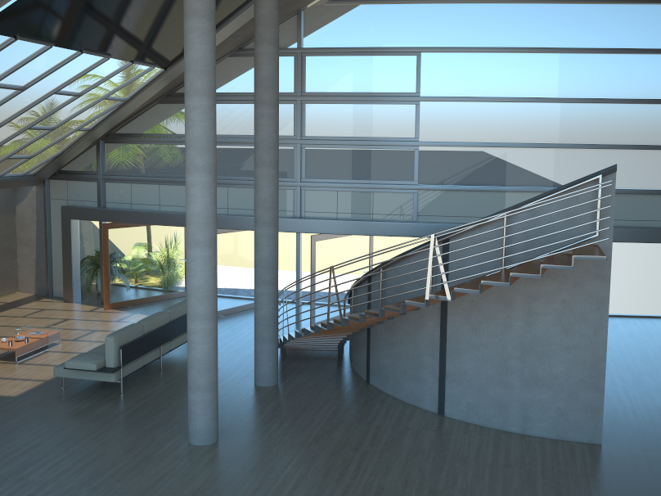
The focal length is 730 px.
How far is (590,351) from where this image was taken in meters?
9.26

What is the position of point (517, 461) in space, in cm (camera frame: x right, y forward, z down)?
(230, 891, 262)

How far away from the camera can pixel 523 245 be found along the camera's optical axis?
9.39 m

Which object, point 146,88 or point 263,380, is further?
point 146,88

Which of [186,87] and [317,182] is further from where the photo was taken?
[317,182]

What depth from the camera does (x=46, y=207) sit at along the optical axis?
58.5 feet

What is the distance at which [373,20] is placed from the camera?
1440 cm

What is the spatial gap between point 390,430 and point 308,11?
8797 mm

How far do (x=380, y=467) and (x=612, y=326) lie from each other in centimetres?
874

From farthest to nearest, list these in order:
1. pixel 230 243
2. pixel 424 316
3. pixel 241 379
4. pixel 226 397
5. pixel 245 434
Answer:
1. pixel 230 243
2. pixel 241 379
3. pixel 226 397
4. pixel 424 316
5. pixel 245 434

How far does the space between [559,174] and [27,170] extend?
37.9 ft

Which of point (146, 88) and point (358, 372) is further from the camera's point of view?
point (146, 88)

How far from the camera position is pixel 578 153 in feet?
46.5

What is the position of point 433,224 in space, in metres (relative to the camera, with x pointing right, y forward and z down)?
(2.06, 14.44, -0.47)

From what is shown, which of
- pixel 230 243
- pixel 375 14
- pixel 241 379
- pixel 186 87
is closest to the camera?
pixel 186 87

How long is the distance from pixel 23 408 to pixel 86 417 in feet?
3.41

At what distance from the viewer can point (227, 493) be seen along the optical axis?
26.7 ft

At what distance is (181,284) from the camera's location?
18111 millimetres

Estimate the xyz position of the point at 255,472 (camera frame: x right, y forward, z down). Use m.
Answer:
(-0.87, 8.65, 2.62)

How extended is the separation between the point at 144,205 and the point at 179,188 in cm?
101

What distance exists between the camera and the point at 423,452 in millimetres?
9185

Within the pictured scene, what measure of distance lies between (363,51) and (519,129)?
3482 millimetres

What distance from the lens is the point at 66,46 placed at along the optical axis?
36.7 ft
